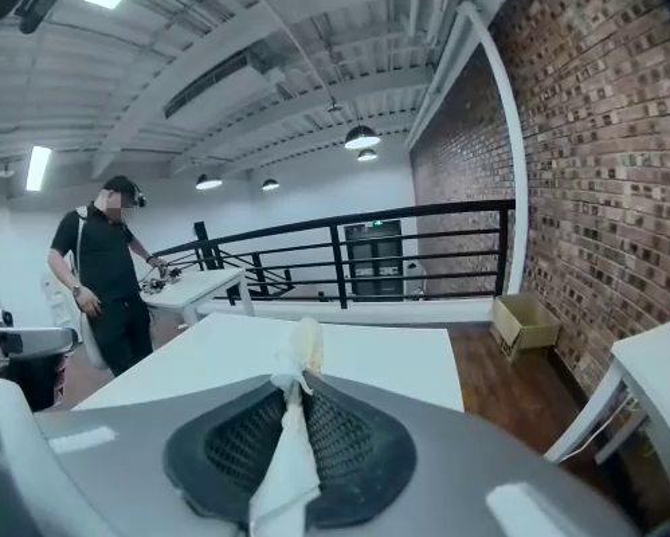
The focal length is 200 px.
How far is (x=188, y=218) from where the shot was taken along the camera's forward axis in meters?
3.48

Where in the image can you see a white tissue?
(300, 353)

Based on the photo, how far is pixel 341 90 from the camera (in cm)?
244.4

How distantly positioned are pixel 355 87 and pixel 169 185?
12.086 feet

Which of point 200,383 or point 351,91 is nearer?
point 200,383

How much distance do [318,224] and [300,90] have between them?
242.0 centimetres

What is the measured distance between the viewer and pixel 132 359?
0.74 metres

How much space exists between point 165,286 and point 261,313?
1.00m

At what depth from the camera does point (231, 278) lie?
1192 mm

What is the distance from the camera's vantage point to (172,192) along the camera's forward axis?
10.100ft

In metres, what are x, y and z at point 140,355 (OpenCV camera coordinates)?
(-1.125, 0.517, 0.807)

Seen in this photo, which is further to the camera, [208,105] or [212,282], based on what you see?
[208,105]

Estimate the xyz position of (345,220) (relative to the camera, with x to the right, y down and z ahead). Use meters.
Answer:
(0.089, -0.376, 1.601)

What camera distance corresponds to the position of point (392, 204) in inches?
186.68

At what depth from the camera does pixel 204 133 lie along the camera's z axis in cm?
263.7

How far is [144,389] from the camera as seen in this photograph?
0.33 meters

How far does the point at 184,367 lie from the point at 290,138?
186.41 inches

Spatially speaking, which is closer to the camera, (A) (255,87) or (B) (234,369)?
(B) (234,369)
